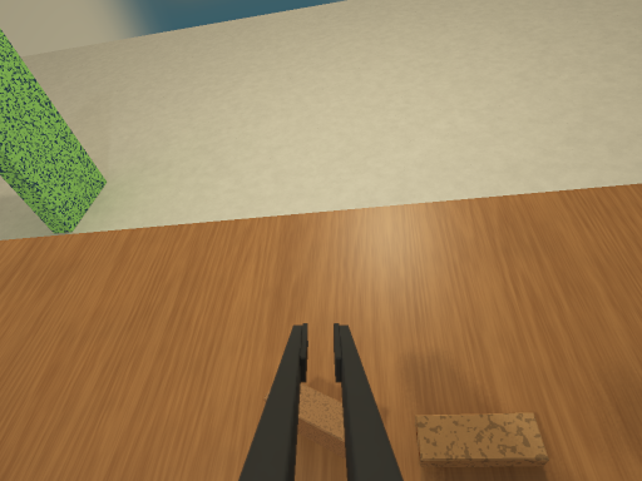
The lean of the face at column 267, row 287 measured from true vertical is 90 deg.
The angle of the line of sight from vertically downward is 45 deg.
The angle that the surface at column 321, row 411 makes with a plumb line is 90 deg.
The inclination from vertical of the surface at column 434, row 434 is 90 deg.
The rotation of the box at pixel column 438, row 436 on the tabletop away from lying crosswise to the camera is 2 deg.
